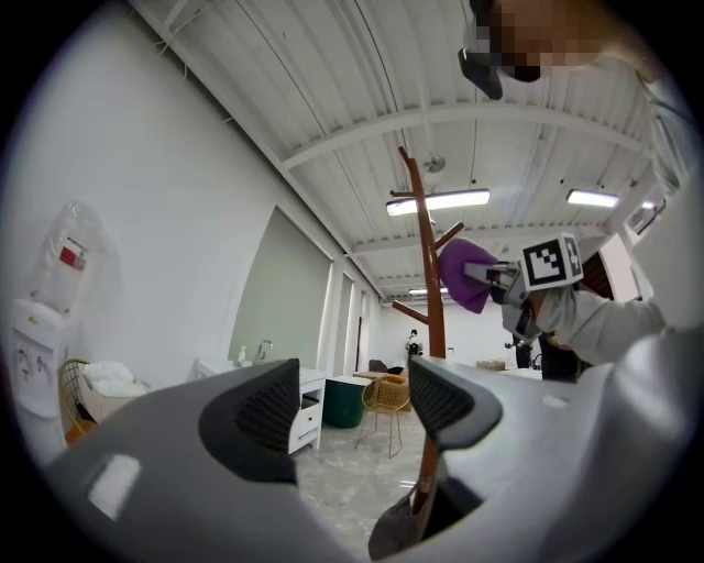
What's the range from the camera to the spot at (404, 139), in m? 1.259 meters.
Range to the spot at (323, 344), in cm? 234.6 centimeters.
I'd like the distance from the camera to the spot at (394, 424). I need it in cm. 174.0 centimeters.
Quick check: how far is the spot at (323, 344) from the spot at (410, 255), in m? 2.284 meters.
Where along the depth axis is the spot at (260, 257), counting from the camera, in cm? 148.0 centimeters.
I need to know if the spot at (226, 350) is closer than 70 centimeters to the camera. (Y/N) N.
